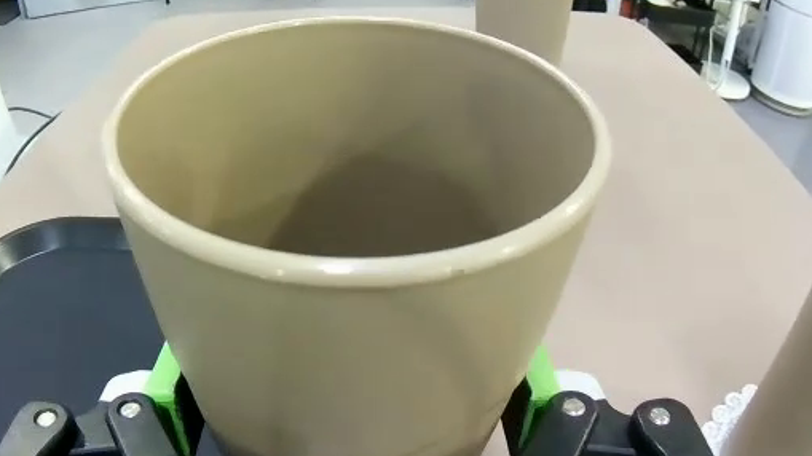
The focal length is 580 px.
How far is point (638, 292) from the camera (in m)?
0.266
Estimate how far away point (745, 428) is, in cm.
16.1
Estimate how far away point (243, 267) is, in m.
0.063
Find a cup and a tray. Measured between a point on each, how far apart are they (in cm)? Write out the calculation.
Cup: at (356, 198), depth ≈ 14.0 cm
Tray: at (47, 316), depth ≈ 26.2 cm
Gap across the image ≈ 16.8 cm
Depth gap = 26.2 - 14.0 = 12.2 cm
Total distance = sqrt(gap across the image^2 + depth gap^2) = sqrt(16.8^2 + 12.2^2) = 20.8 cm
